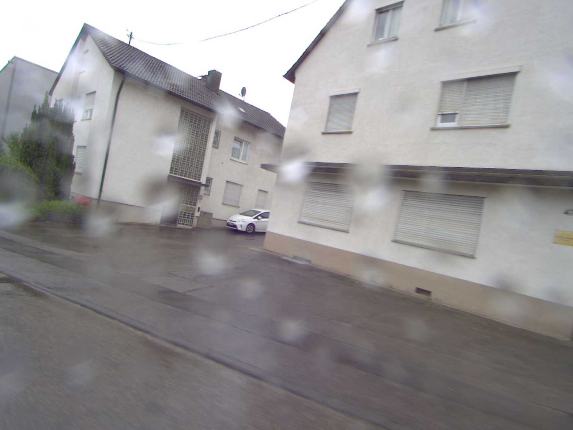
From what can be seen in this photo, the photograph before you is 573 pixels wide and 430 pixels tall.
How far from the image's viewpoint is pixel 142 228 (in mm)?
16433

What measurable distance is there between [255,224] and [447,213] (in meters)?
13.5

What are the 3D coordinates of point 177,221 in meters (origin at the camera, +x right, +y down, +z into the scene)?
(-6.11, 0.34, 19.37)

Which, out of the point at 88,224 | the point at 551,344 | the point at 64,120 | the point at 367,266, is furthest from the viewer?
the point at 64,120

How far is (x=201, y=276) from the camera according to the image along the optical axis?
7858 millimetres

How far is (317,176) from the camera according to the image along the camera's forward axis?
12.8 metres

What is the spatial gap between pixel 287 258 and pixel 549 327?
7426mm

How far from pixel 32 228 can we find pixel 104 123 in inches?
242

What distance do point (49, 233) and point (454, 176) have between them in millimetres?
12726

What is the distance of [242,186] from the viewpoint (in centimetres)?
2339

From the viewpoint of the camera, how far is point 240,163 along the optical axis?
75.4 ft

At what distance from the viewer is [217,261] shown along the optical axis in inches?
396

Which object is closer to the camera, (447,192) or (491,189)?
(491,189)

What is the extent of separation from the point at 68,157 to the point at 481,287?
1683 cm

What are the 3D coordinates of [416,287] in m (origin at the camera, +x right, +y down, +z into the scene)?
(3.60, 1.96, 9.99)

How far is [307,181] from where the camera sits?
43.0 feet

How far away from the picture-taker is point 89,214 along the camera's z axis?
48.6 ft

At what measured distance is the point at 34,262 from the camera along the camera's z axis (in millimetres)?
7271

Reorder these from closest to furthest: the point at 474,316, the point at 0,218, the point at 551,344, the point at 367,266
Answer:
1. the point at 551,344
2. the point at 474,316
3. the point at 367,266
4. the point at 0,218

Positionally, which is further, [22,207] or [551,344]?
[22,207]

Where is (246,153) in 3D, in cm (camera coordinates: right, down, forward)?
(-267, -391, 2348)

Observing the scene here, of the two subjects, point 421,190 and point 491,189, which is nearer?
point 491,189

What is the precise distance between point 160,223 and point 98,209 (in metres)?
3.27
